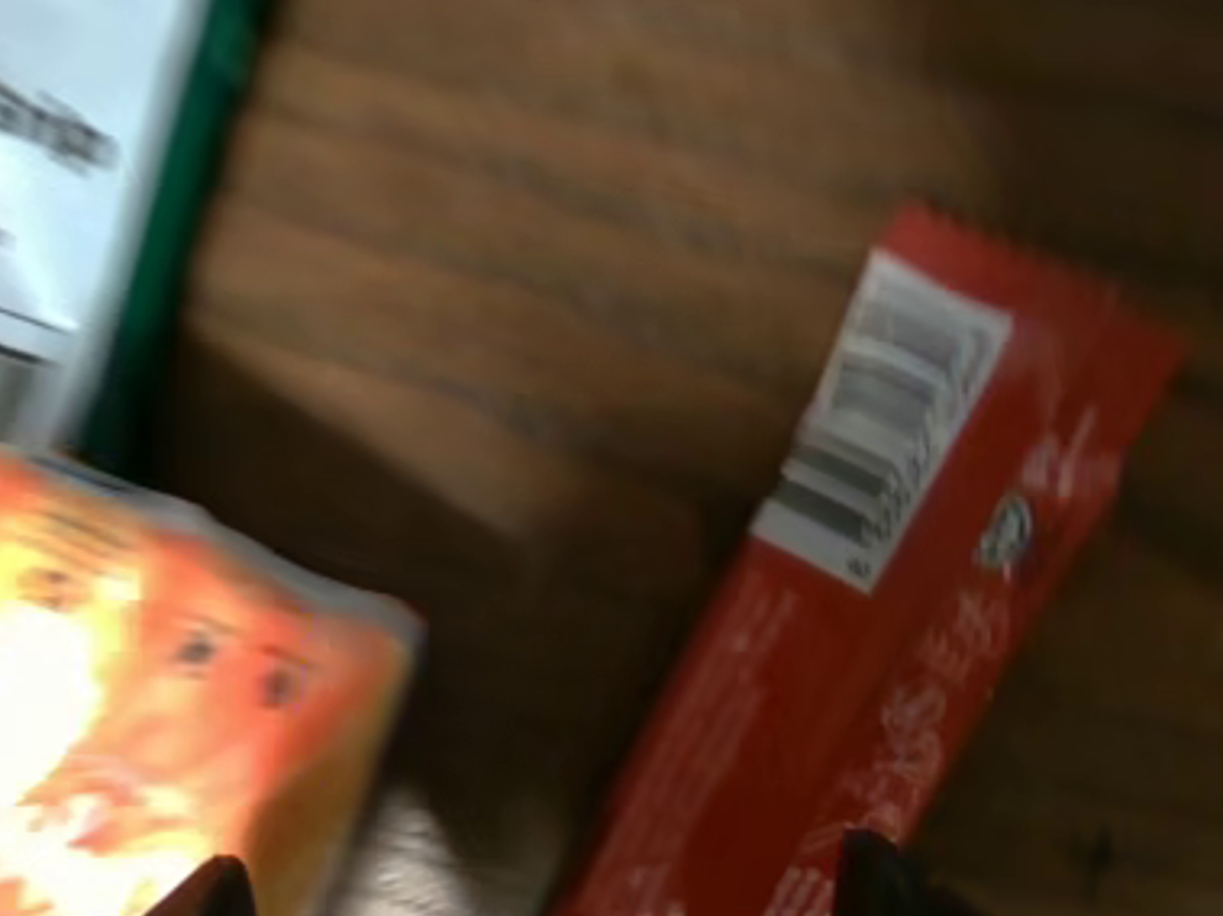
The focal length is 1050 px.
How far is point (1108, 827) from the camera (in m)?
0.110
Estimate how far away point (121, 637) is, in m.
0.101
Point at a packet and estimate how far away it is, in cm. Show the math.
Location: (995, 369)
Endpoints: (681, 662), (937, 786)
Size in the image = √((937 − 681)² + (786 − 662)²) = 284 px
Actual size ≈ 2.9 cm
Depth = focal length × actual size / size in the image = 1050 × 2.9 / 284 = 10.7 cm
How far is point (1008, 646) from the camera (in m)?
0.108
